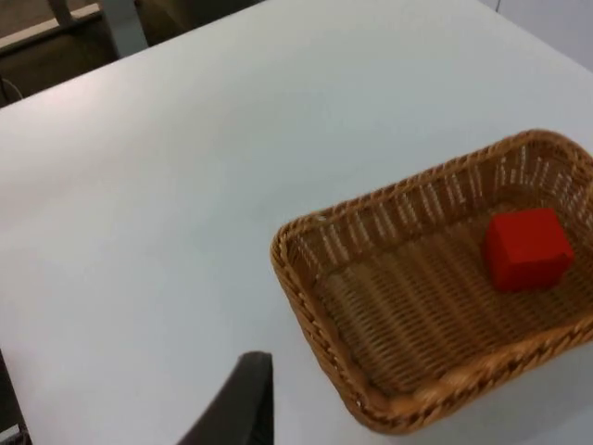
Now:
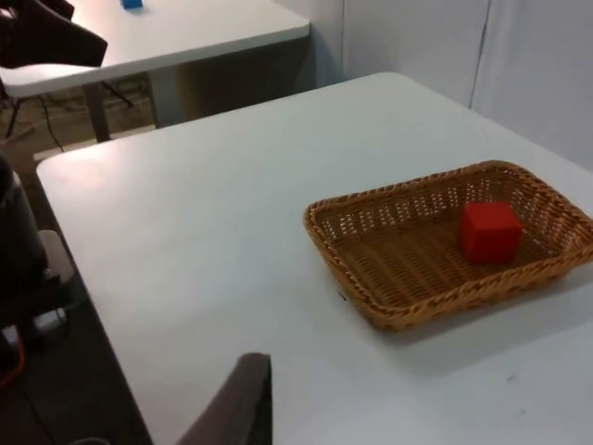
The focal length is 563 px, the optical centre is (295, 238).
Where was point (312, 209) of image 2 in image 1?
[283, 238]
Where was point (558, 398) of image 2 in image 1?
out of view
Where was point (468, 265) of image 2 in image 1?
[495, 295]
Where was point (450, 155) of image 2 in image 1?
[471, 93]
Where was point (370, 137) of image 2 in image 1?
[364, 68]
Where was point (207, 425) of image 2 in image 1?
on the gripper
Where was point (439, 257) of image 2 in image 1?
[457, 282]
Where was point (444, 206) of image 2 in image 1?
[463, 199]
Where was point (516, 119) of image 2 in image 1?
[560, 31]
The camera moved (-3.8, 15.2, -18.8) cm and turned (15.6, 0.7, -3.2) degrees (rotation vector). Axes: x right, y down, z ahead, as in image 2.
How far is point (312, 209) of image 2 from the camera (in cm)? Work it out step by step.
In image 1: (283, 238)
Lens distortion: small
With the camera's turn undone = (283, 238) rotated by (-15.6, -0.7, 3.2) degrees = (271, 394)
Disparity in y = 394 - 209 = 185 px
Pixels from centre = 394 - 238 = 156 px
Depth = (focal length * move down - pixels from centre * move ahead) / disparity = (563 * 15.2 - 156 * (-18.8)) / 185 = (8557.6 - (-2932.8)) / 185 = 11490.4 / 185 = 62.1 cm
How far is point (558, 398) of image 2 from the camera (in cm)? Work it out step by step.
In image 1: out of view, so can't triangulate
Depth ≈ 51.1 cm
